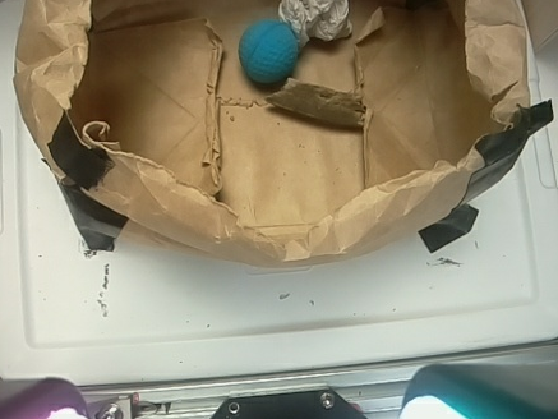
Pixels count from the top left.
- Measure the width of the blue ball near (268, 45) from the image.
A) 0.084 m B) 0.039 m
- B)
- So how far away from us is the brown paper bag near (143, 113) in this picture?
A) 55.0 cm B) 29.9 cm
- B)
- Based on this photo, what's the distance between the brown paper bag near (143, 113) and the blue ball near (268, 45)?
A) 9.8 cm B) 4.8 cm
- A)
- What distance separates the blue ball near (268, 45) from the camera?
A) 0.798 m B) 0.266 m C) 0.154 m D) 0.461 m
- B)
